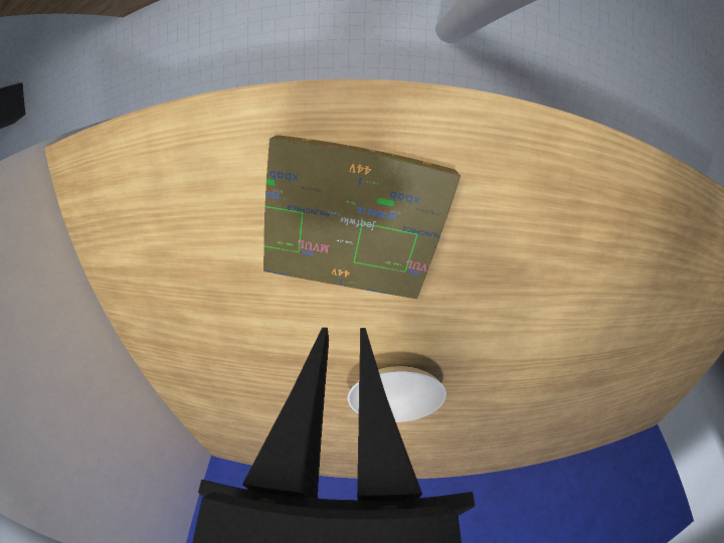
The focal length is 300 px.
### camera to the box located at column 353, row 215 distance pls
Roughly 25.2 centimeters

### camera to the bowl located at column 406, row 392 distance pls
Roughly 42.5 centimeters

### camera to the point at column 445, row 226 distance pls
Roughly 27.6 centimeters

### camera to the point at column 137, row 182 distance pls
Roughly 25.5 centimeters

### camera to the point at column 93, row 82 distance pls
Roughly 72.3 centimeters

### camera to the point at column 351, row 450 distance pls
Roughly 57.9 centimeters

